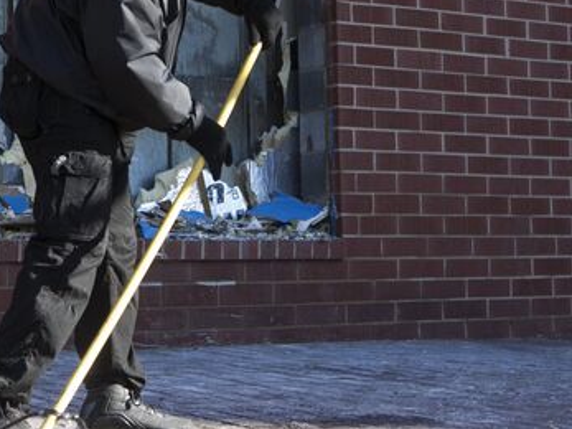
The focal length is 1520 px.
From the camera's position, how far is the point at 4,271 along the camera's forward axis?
738cm

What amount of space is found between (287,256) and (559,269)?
79.6 inches

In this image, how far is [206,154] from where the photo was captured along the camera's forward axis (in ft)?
14.6

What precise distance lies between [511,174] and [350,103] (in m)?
1.26

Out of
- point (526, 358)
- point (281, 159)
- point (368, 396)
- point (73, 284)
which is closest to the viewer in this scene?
point (73, 284)

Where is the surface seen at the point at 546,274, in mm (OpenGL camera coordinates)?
(1578, -364, -9364)

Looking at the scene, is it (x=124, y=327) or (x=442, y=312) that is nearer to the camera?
(x=124, y=327)

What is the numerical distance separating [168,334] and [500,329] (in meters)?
2.27

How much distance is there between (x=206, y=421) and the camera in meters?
5.13

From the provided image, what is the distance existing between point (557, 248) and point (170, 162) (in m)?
2.42

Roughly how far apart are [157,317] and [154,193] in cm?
130

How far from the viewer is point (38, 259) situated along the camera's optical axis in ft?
14.1

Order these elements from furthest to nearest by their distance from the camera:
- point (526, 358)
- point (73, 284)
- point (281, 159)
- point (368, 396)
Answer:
point (281, 159)
point (526, 358)
point (368, 396)
point (73, 284)

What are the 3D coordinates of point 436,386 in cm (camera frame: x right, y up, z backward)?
(61, -70, -628)

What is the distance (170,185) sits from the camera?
9.05m

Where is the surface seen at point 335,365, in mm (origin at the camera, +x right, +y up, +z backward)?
(227, -696, -7083)

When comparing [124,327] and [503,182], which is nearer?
[124,327]

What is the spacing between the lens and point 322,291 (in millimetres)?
8415

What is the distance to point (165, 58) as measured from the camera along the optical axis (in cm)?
445

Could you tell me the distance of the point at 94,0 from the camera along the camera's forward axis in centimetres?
415

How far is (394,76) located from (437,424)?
3937mm

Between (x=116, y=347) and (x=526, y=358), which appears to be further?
(x=526, y=358)

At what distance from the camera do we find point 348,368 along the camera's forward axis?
6.95 meters
